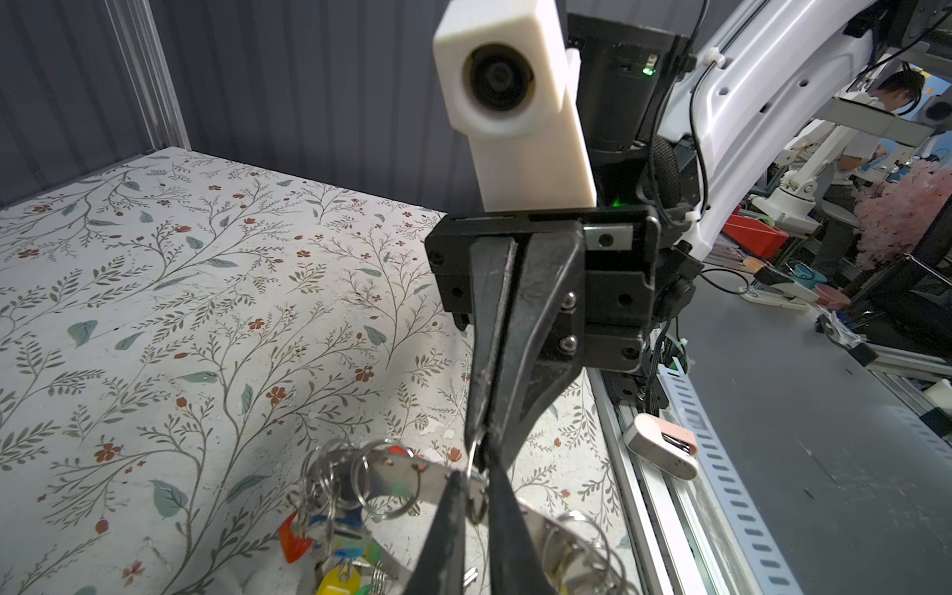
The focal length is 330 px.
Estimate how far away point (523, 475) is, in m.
0.292
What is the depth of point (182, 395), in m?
0.278
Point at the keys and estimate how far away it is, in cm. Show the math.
Position in the image: (294, 541)
Edges: (284, 521), (301, 556)
Size in the image = √((301 - 284)² + (556 - 521)²) = 39 px
Physical size ≈ 2.5 cm
Depth = focal length · physical size / size in the image = 330 · 2.5 / 39 = 21.2 cm
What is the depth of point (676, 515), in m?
0.297
